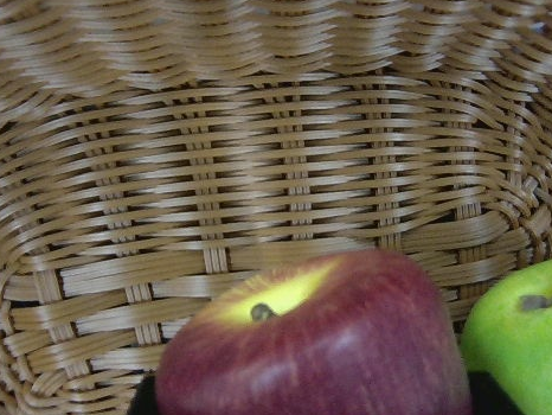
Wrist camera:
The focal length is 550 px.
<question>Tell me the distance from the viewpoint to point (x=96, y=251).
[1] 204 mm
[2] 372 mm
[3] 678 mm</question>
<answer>[1]</answer>
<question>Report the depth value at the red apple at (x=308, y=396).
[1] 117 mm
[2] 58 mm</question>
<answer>[1]</answer>
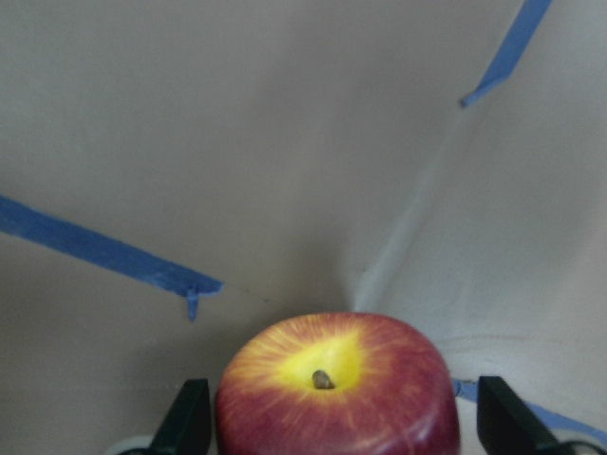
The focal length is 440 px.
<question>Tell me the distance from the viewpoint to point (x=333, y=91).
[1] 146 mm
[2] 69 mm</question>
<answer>[1]</answer>
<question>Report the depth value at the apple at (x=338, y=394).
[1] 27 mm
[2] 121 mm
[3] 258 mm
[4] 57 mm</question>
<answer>[2]</answer>
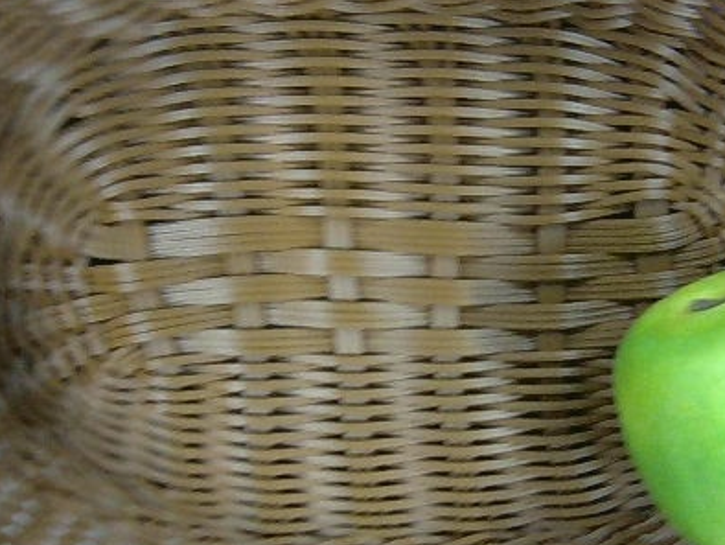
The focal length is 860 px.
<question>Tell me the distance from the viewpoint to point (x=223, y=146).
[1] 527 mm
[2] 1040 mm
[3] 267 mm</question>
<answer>[3]</answer>
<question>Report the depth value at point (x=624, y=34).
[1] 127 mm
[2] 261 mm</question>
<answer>[2]</answer>
